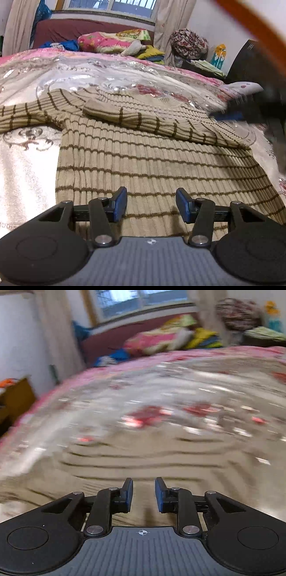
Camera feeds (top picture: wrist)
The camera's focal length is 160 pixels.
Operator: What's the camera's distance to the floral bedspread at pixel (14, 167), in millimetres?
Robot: roughly 147 mm
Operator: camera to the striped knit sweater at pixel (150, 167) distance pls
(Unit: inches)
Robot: roughly 8.2 in
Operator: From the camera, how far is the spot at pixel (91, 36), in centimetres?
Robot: roughly 144.3 cm
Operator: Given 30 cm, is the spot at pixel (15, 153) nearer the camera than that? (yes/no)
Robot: yes
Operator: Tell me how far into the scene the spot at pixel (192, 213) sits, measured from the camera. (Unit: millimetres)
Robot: roughly 99 mm
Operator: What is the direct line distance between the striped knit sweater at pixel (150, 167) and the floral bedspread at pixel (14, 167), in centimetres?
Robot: roughly 17.2 cm
